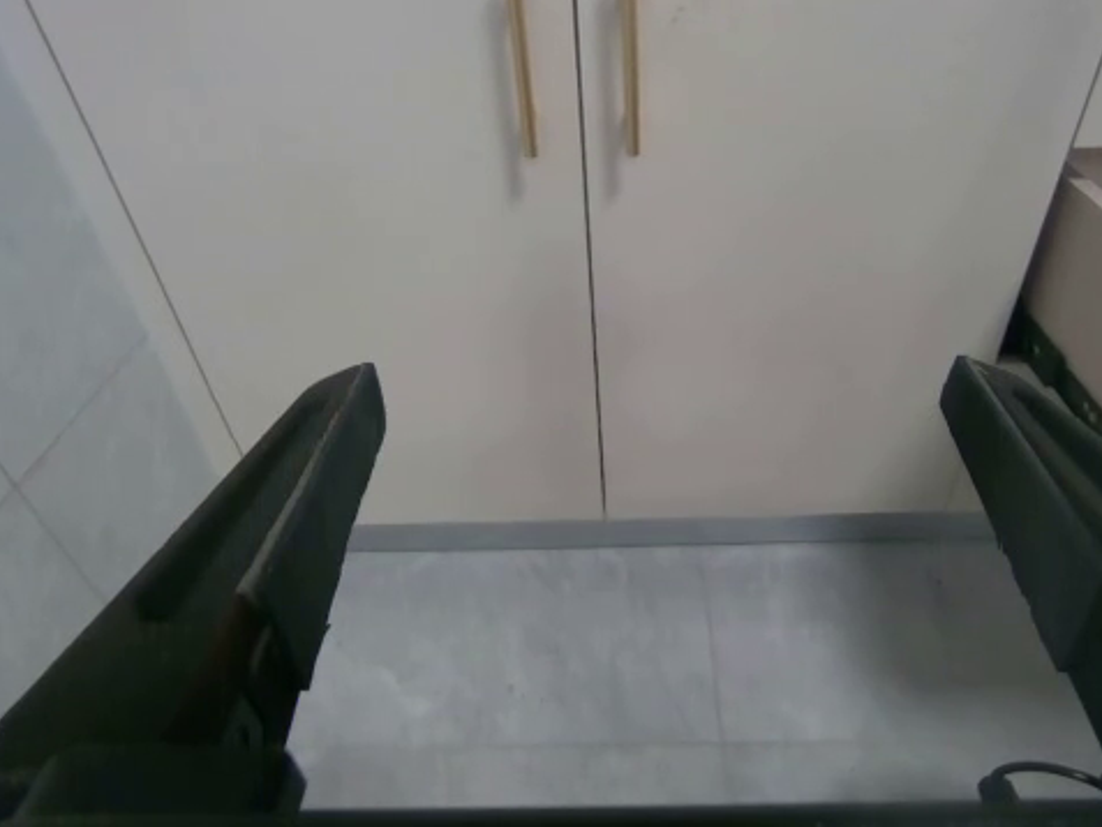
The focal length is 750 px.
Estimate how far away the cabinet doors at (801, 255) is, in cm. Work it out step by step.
True size ≈ 40.5 cm
Opposite edges: (592, 255), (1029, 255)
Size in the image = 1029 - 592 = 437 px
Distance = focal length * true size / size in the image = 750 * 40.5 / 437 = 69.5 cm
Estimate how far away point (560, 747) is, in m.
0.874
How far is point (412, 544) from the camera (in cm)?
109.8
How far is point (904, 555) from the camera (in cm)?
104.0
